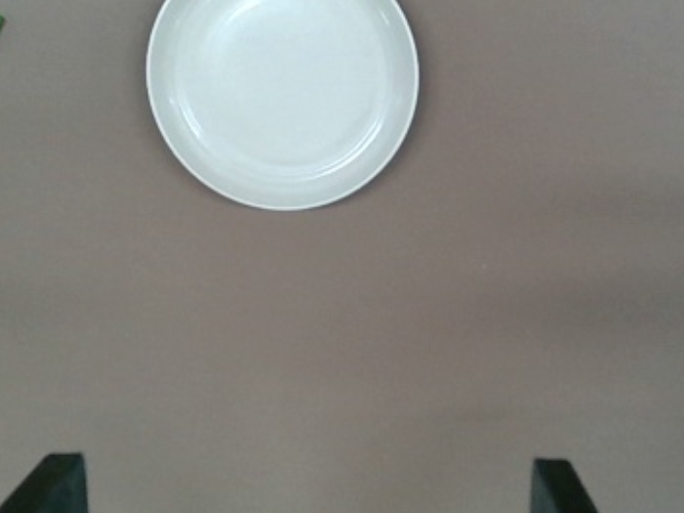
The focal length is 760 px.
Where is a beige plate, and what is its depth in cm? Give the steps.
Location: (283, 73)
Endpoints: (145, 75), (419, 75)
Span in the image = 419 − 145 = 274 px
Real span ≈ 20.1 cm
Depth = focal length × real span / span in the image = 760 × 20.1 / 274 = 55.8 cm
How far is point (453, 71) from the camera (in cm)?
57.7
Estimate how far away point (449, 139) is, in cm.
59.1
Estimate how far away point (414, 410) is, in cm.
65.0
